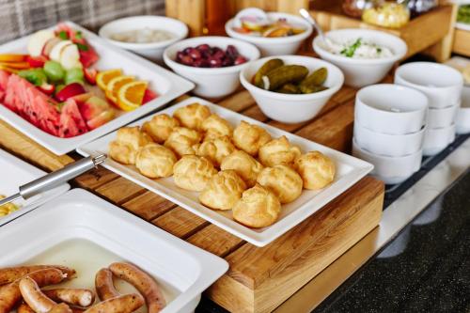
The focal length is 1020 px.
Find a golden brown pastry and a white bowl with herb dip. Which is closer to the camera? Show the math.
Golden brown pastry: pixel (223, 190), depth: about 126.3 cm
White bowl with herb dip: pixel (361, 54), depth: about 163.0 cm
Comparison: 126.3 < 163.0
Answer: golden brown pastry
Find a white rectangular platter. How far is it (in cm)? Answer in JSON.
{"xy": [224, 218], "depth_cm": 125.5}
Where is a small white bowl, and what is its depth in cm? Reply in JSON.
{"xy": [289, 101], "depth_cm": 146.7}
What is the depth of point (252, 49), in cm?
165.8
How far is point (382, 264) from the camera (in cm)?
130.0
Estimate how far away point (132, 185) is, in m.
1.355
